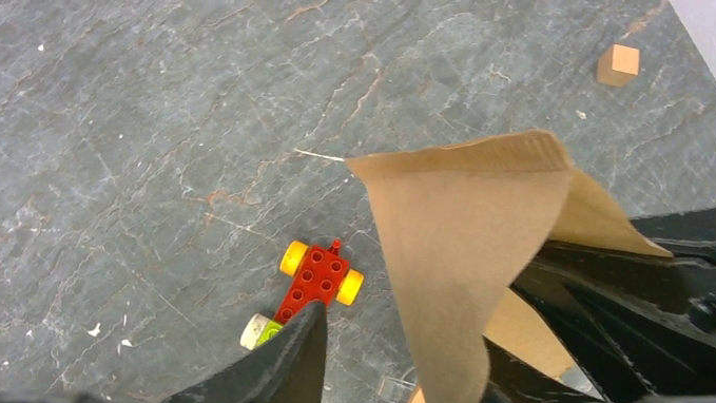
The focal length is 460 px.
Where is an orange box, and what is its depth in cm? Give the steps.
Pixel: (620, 60)
Endpoints: (616, 86), (619, 45)
Size in pixels = √((619 - 616)² + (86 - 45)²) = 41 px
Real size ≈ 3.5 cm
Depth = focal length · real size / size in pixels = 460 · 3.5 / 41 = 39.3 cm
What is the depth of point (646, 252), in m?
0.110
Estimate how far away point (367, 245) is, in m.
0.381
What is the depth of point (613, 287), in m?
0.109
